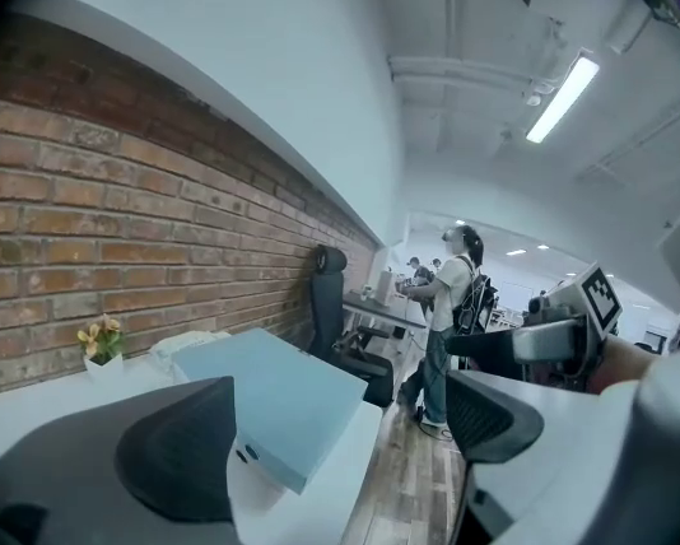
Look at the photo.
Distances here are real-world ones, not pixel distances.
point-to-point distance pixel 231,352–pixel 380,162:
1.69 metres
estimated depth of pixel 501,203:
2.24 metres
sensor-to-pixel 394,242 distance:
2.85 metres
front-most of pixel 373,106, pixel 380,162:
Pixel 373,106
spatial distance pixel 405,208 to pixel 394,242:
0.55 metres
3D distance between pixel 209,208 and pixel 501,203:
3.33 metres
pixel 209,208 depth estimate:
0.49 metres
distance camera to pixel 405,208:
2.76 metres
